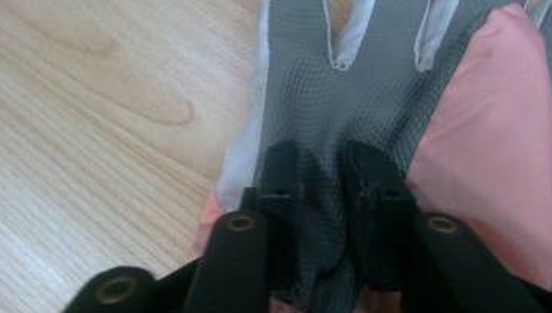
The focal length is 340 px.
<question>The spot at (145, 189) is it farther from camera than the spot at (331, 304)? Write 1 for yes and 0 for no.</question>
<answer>1</answer>
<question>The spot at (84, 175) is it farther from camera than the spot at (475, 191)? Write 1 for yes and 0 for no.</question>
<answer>1</answer>
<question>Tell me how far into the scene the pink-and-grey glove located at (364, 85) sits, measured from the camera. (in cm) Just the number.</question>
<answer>10.6</answer>
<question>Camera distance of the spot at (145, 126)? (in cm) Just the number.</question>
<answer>12.5</answer>
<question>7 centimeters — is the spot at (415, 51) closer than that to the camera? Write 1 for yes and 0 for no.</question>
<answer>0</answer>
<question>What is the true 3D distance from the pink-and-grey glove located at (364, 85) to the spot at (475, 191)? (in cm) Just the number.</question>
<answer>4.4</answer>
